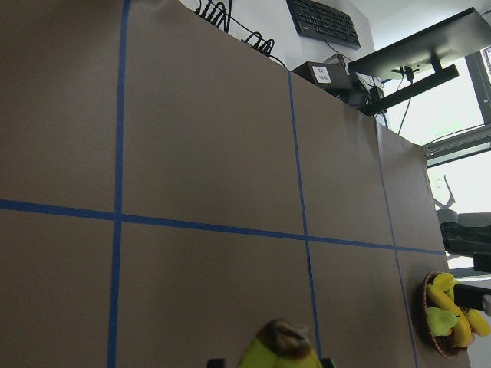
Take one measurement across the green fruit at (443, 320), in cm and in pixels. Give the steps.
Physical size ≈ 6.3 cm
Edge pixels: (443, 310), (443, 335)
Size in the image = 335 − 310 = 25 px
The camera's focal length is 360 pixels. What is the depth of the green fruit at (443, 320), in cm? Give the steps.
Distance = focal length × physical size / size in the image = 360 × 6.3 / 25 = 90.7 cm
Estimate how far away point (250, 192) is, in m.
0.633
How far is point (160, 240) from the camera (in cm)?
48.6
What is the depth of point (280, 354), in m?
0.148
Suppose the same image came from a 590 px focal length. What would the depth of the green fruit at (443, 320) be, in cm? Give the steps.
Distance = focal length × physical size / size in the image = 590 × 6.3 / 25 = 148.7 cm
